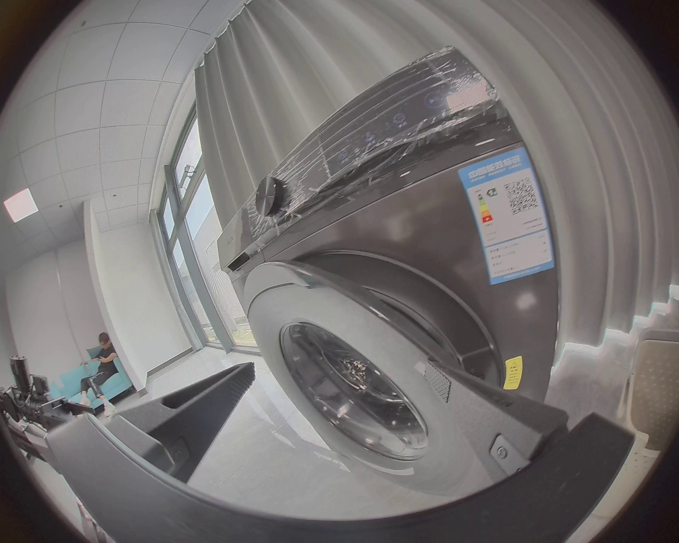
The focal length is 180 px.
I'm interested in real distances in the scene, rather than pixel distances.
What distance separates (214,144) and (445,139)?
4.626ft

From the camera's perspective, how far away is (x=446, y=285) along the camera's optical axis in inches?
6.66

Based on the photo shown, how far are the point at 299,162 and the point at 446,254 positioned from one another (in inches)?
8.15

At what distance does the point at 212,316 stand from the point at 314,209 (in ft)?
8.55

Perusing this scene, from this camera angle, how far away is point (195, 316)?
2.82 metres

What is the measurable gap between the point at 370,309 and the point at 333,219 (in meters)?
0.12

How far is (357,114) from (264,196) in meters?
0.17

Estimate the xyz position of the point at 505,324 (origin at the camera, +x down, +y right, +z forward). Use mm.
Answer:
(54, 168, 143)

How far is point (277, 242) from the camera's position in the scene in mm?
278

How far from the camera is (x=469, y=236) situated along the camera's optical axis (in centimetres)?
14.4

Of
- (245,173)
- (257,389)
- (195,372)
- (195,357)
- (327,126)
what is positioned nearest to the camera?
(327,126)

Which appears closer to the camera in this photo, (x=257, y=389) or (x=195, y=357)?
(x=257, y=389)

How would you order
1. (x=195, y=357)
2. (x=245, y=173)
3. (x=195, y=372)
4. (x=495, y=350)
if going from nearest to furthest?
1. (x=495, y=350)
2. (x=245, y=173)
3. (x=195, y=372)
4. (x=195, y=357)

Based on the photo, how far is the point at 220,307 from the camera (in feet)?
6.85

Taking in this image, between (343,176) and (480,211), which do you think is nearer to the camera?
(480,211)

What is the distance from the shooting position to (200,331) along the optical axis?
112.13 inches

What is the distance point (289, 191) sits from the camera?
0.23m

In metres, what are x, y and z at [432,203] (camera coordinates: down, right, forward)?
(-0.063, 0.085, 0.152)

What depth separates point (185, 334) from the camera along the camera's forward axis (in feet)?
9.09

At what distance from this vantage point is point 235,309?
1870mm

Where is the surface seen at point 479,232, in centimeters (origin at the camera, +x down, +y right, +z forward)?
(-3.5, 12.4, 13.7)

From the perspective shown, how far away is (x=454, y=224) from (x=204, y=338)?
402.9 centimetres

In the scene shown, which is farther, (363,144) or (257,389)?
(257,389)
